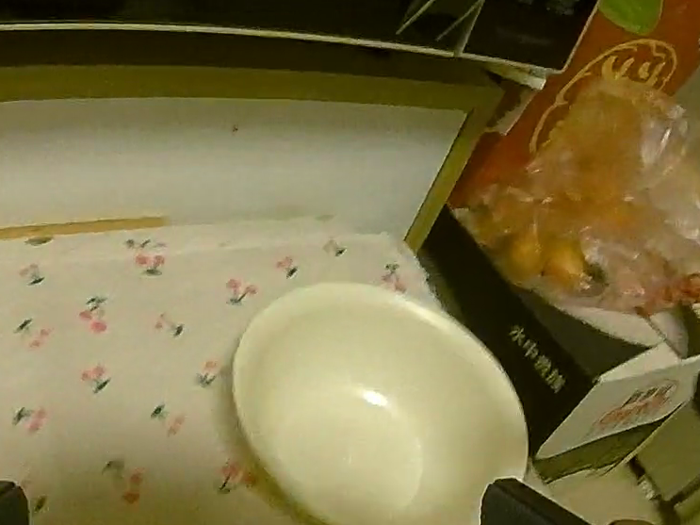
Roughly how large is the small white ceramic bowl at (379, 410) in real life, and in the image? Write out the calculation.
Real size: about 11.5 cm
Edge pixels: (284, 296), (463, 523)
Apparent size = sqrt((463 - 284)^2 + (523 - 296)^2) = 289 px
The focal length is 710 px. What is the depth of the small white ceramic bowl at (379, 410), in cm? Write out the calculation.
Depth = focal length * real size / apparent size = 710 * 11.5 / 289 = 28.3 cm
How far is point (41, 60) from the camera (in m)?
0.279
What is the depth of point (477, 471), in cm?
26.6
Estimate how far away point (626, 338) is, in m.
0.538
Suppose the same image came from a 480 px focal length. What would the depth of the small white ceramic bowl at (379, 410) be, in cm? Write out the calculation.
Depth = focal length * real size / apparent size = 480 * 11.5 / 289 = 19.1 cm
